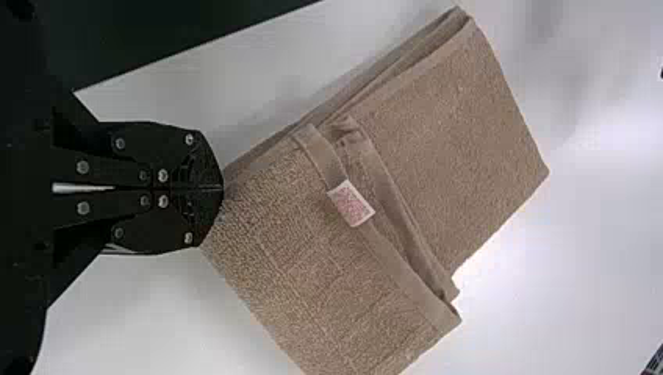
End to end, the tag spans about three centimetres.
Seen from the camera, the tag lies at a depth of twenty-two centimetres.
